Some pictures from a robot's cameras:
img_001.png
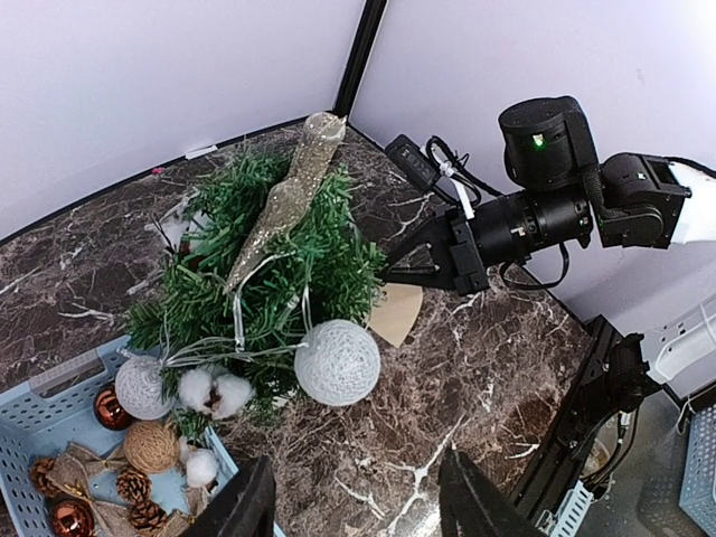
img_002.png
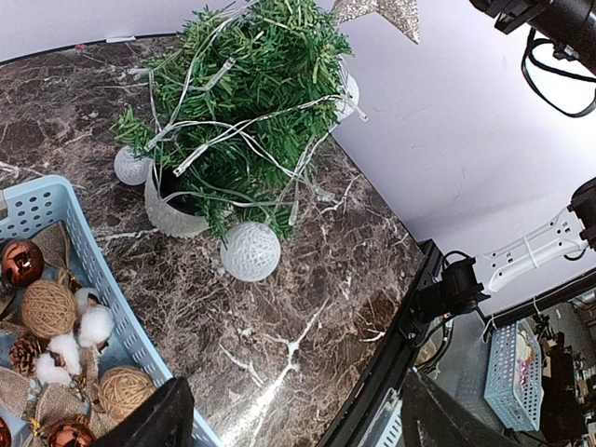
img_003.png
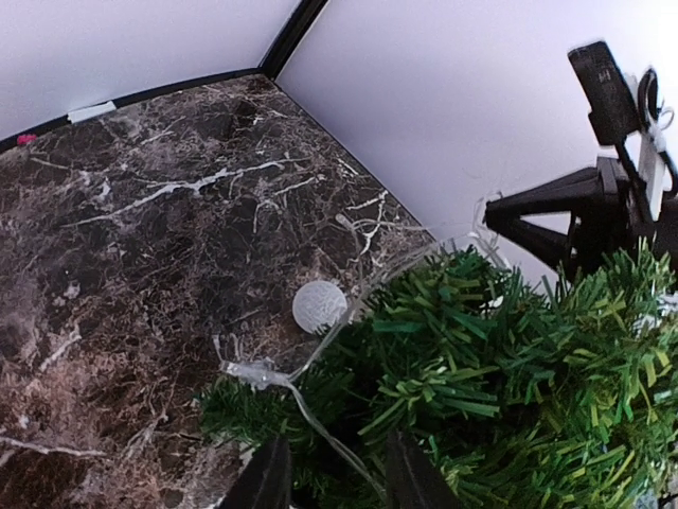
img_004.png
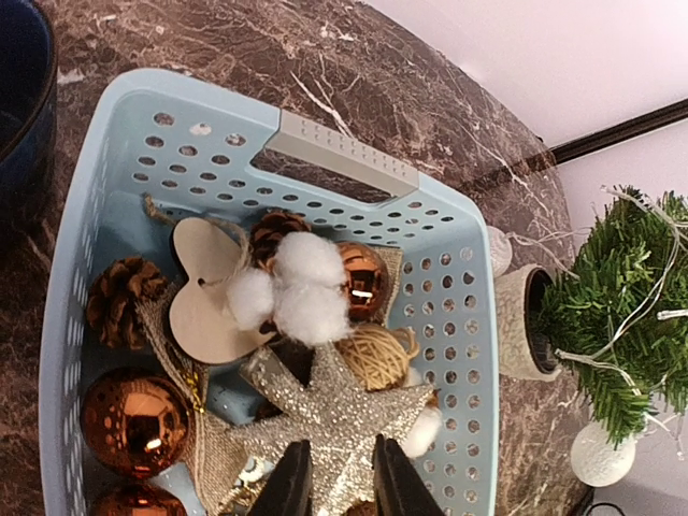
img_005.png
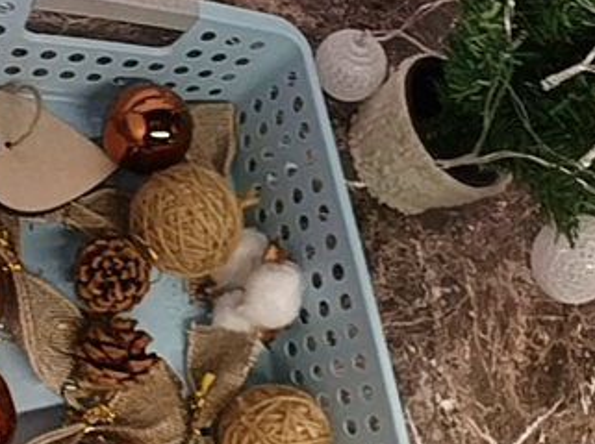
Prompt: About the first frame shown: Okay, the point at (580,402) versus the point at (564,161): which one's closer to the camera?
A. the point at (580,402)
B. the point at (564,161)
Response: B

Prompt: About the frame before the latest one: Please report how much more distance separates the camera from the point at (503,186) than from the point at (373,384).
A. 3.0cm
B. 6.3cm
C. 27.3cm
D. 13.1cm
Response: C

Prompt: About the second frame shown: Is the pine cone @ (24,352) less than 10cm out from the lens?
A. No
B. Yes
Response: A

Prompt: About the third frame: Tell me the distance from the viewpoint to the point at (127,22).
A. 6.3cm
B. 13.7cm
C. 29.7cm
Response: C

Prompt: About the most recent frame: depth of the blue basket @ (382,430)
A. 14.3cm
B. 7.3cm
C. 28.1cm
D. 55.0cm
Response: C

